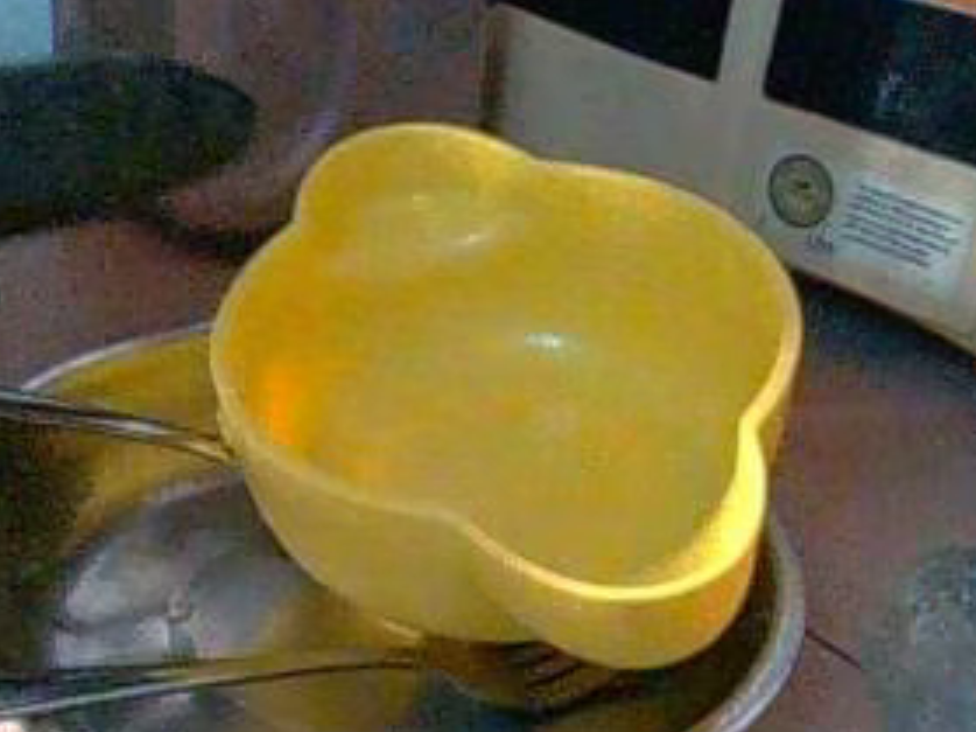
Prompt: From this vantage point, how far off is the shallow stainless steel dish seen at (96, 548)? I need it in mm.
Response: It's about 286 millimeters away.

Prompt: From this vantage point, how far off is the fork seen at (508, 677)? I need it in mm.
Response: It's about 258 millimeters away.

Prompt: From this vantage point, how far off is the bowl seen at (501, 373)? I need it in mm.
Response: It's about 297 millimeters away.

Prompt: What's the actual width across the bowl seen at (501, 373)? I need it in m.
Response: I'd put it at 0.104 meters.

